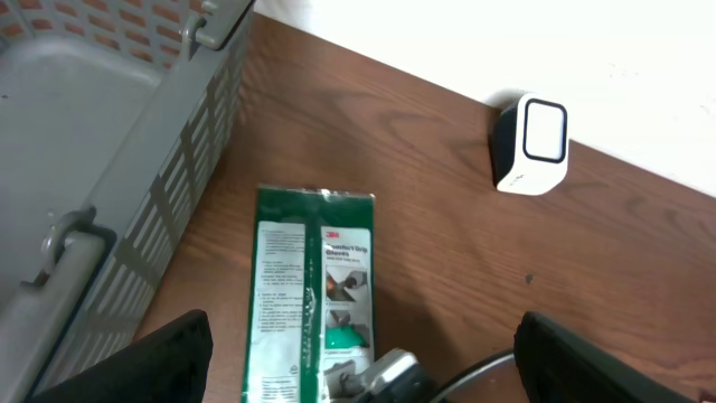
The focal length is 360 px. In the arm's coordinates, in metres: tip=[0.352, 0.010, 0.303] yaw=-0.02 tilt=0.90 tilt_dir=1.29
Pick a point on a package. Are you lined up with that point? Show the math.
Package: pixel (311, 308)
Where the gripper would land if lowered straight down: (263, 350)
Gap right in the picture ≈ 0.047 m
Gap up in the picture ≈ 0.044 m
Picture right, in the arm's axes = (cos(yaw), sin(yaw)) = (cos(-0.02), sin(-0.02)) = (1.000, -0.020)
Picture up, in the arm's axes = (-sin(yaw), cos(yaw)) = (0.020, 1.000)
Move = gap right × picture right + gap up × picture up = 0.047 × (1.000, -0.020) + 0.044 × (0.020, 1.000) = (0.048, 0.043) m
Target = tip + move = (0.352, 0.010) + (0.048, 0.043) = (0.400, 0.053) m
Length of the move = √(0.048² + 0.043²) = 0.064 m
Lined up (within 0.02 m)? 0.064 ≥ 0.02, so no
